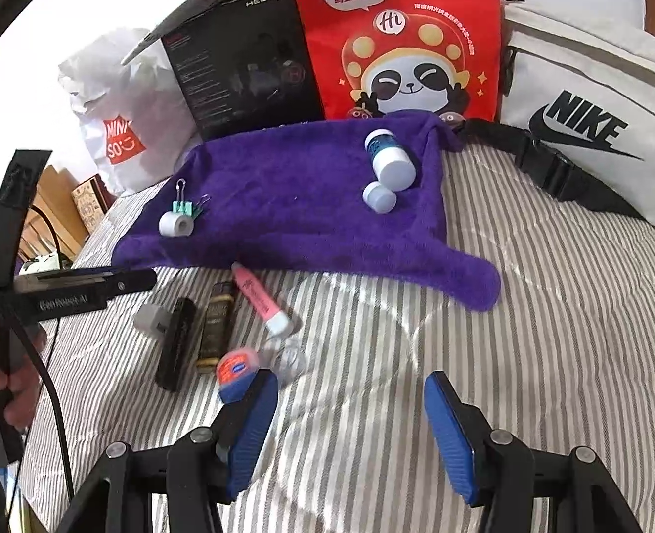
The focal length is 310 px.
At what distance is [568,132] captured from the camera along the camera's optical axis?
0.232m

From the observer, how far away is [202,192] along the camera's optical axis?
377mm

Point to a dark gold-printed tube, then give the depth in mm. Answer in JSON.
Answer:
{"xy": [216, 329], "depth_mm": 218}

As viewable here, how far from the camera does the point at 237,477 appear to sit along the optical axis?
0.063 metres

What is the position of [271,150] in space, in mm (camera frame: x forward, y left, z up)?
(385, 76, 156)

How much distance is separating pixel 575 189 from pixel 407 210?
181 mm

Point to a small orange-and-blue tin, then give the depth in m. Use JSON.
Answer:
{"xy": [237, 369], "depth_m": 0.181}

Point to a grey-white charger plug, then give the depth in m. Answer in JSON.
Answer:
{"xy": [151, 320], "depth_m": 0.222}

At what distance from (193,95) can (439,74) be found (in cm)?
35.0

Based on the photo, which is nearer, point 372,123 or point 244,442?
point 244,442

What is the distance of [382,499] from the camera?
0.416 ft

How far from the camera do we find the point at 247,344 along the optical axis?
21.4cm

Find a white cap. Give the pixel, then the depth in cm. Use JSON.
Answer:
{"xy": [280, 324], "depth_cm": 20.6}

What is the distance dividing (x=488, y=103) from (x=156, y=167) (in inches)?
19.83

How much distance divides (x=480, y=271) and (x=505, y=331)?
0.045m

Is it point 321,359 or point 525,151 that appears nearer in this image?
point 321,359

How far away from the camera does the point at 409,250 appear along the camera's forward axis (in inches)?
7.47

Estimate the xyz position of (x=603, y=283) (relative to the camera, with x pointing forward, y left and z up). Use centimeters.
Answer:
(17.1, -22.2, -0.6)

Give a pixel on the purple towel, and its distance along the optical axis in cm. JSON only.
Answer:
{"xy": [295, 209], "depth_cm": 29.7}

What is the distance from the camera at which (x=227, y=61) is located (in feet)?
1.109

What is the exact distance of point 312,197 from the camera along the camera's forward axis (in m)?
0.304

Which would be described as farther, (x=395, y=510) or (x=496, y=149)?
(x=496, y=149)

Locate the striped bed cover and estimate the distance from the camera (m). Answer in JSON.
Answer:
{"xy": [542, 333], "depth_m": 0.164}
